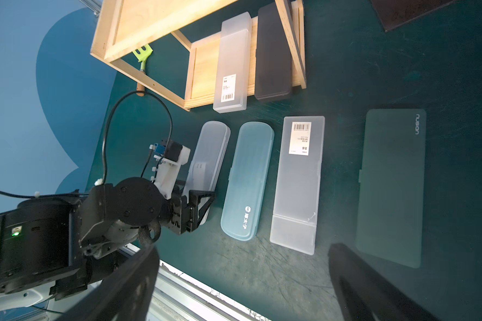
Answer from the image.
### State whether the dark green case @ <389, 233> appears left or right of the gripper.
right

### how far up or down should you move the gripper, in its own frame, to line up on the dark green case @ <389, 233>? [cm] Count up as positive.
-11

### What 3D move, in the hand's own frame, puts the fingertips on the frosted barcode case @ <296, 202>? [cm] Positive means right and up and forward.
[+9, -12, +18]

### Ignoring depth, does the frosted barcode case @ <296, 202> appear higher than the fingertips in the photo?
Yes.

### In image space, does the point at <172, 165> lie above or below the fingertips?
Above.

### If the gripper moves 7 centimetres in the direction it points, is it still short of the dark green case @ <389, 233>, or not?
Yes.

